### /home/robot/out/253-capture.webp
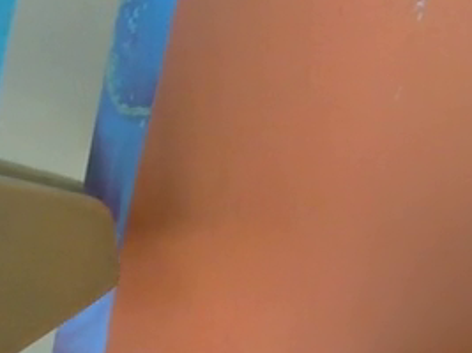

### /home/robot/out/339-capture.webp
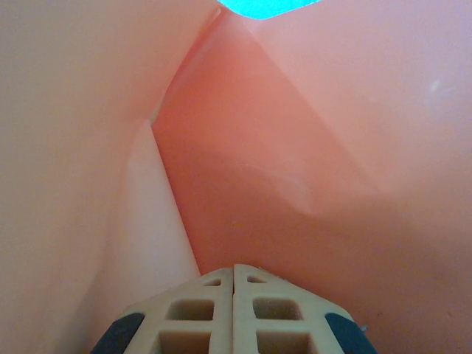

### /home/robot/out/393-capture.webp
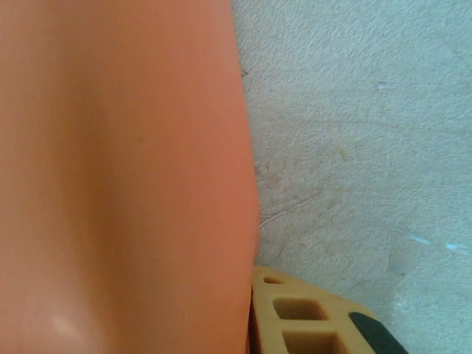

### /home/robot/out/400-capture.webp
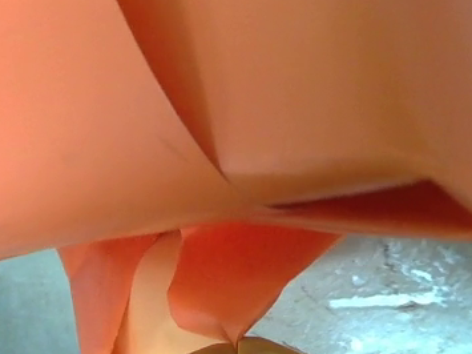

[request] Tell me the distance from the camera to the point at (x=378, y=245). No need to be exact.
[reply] 5 inches or so.
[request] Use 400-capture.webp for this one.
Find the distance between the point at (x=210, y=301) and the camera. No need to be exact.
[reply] I'd estimate 4 inches.
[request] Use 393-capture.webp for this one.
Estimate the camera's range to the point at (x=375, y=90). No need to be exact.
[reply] The camera is 3 inches from the point at (x=375, y=90).
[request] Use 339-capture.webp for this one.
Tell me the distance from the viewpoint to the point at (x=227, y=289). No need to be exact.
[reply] The point at (x=227, y=289) sits about 3 inches away.
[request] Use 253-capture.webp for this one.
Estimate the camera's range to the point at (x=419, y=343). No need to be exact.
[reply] Looks like 3 inches.
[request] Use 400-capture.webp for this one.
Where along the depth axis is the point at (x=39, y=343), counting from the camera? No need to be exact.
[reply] The depth is 8 inches.
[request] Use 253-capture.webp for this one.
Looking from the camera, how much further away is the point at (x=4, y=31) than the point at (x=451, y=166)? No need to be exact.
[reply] Something like 12 inches.
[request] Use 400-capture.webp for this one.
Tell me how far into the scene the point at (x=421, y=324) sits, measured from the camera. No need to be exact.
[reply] It's roughly 5 inches from the lens.
